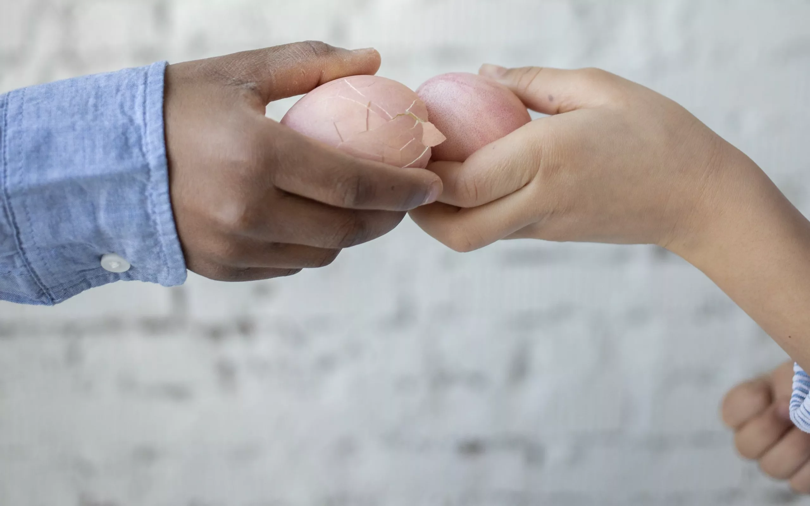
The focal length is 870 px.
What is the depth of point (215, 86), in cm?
29.8
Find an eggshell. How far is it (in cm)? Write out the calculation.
Pixel: (369, 120)
Opposite edges: (294, 104), (443, 137)
Apparent size = sqrt((443 - 294)^2 + (137 - 104)^2) = 153 px
Physical size ≈ 5.4 cm
Depth = focal length * physical size / apparent size = 870 * 5.4 / 153 = 30.7 cm
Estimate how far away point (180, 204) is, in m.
0.293
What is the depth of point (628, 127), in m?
0.339
